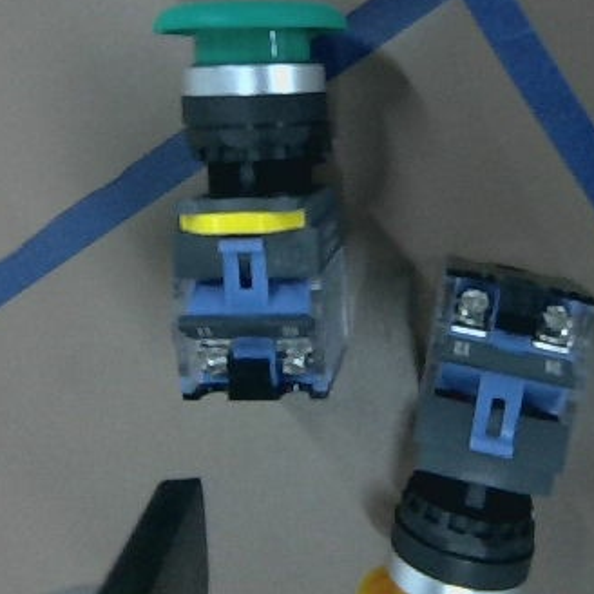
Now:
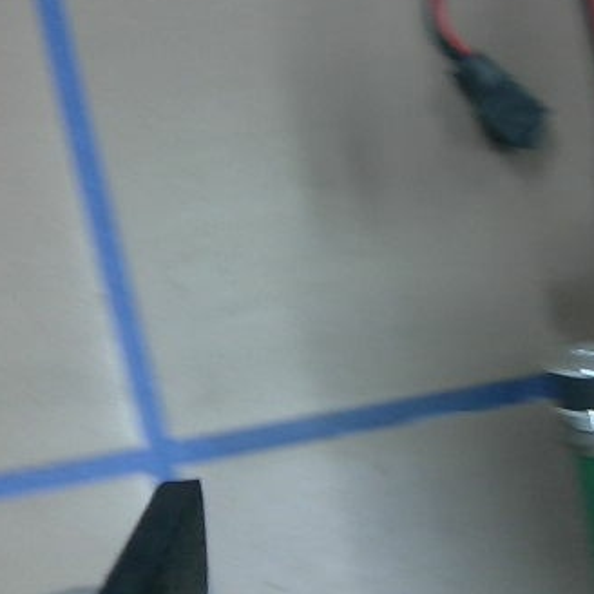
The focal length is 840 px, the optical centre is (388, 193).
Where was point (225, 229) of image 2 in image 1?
out of view
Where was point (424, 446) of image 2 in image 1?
out of view
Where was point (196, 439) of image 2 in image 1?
out of view
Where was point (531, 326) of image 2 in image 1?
out of view
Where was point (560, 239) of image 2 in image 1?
out of view
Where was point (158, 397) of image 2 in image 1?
out of view
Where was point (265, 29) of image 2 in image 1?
out of view
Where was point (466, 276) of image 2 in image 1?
out of view
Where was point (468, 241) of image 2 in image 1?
out of view
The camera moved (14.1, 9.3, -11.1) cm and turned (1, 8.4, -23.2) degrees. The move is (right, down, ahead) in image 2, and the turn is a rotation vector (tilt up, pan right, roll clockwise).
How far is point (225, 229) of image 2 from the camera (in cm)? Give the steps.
Match in image 1: out of view, so can't triangulate
Depth ≈ 31.3 cm
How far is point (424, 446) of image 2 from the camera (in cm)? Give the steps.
Match in image 1: out of view, so can't triangulate
Depth ≈ 32.2 cm
